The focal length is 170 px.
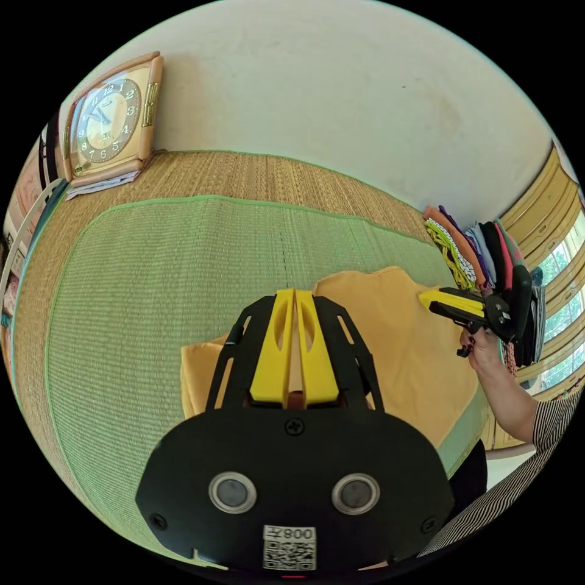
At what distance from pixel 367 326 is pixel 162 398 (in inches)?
13.35

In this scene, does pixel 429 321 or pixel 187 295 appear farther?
pixel 429 321

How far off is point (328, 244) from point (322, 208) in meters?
0.13

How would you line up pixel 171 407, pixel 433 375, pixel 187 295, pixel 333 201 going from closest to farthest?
pixel 171 407, pixel 187 295, pixel 433 375, pixel 333 201

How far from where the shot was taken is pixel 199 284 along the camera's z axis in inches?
9.52

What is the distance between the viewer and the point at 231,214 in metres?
0.31

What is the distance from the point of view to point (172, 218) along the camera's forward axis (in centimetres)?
27.0

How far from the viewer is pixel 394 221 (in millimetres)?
535

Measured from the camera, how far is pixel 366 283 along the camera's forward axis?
1.068 feet

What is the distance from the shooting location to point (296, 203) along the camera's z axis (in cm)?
38.9

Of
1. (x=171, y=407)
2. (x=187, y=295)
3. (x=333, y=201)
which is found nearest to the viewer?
(x=171, y=407)

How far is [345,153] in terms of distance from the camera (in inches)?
18.89

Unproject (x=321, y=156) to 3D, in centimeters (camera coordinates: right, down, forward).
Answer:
(9.3, -50.5, 49.3)

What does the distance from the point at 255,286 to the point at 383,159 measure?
700 millimetres

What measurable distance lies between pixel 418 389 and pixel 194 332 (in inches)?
16.28

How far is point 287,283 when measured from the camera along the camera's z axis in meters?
0.29

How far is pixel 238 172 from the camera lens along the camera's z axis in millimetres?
380

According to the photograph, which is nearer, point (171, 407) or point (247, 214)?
point (171, 407)

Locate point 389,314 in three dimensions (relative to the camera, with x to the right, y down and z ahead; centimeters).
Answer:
(18.5, 3.5, 31.0)

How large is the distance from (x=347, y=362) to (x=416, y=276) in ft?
1.64

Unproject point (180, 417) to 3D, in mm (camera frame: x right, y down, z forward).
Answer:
(-152, 159, 161)

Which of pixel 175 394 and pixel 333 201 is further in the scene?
pixel 333 201

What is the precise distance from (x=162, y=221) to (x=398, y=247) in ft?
2.02
